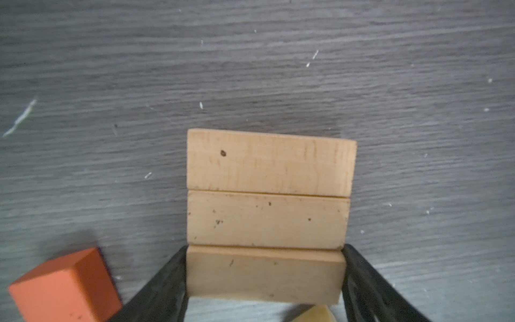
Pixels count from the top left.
Prompt: How far left/right must the TCP travel to sit in line with the tan base block at column 233, row 273? Report lengths in inches.
Response: left 0.5

Prompt: If I want the fingers aimed exactly at the orange block at column 67, row 291, how do I shift them without going forward? Report lengths in inches.
Response: left 3.4, then down 0.0

